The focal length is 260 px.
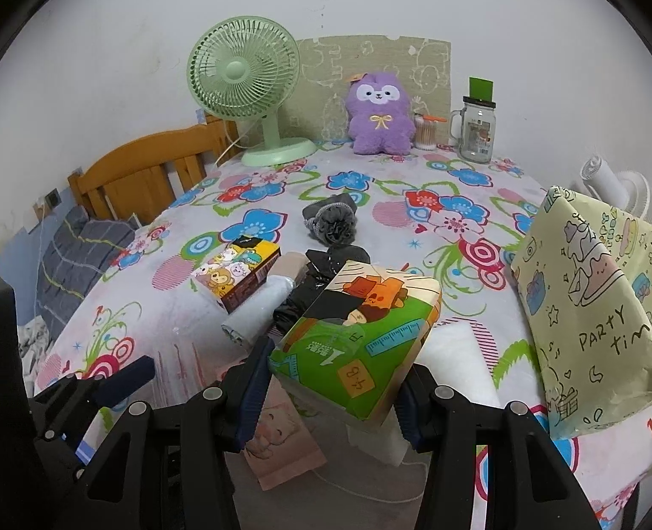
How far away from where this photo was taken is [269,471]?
0.109 metres

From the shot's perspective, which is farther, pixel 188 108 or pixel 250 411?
pixel 188 108

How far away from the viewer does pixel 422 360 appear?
0.440 feet

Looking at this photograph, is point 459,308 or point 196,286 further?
point 196,286

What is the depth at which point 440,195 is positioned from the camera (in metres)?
0.339

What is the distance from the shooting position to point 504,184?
37.5 cm

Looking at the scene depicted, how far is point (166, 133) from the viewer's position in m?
0.616

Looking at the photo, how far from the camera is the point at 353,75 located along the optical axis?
50.5cm

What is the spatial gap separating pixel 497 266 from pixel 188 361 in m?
0.287

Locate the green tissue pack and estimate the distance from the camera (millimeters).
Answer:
(360, 334), 97 millimeters

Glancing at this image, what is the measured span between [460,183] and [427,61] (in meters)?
0.361

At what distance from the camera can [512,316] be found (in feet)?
0.566

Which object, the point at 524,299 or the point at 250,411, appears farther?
the point at 524,299

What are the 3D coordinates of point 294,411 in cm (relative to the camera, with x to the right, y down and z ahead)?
(-1.8, 8.4, 13.3)

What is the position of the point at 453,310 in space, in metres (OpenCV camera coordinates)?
(0.100, 0.035, 0.187)

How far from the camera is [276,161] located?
50.3cm

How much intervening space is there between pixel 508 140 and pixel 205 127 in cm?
81.9

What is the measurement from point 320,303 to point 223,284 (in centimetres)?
11.3
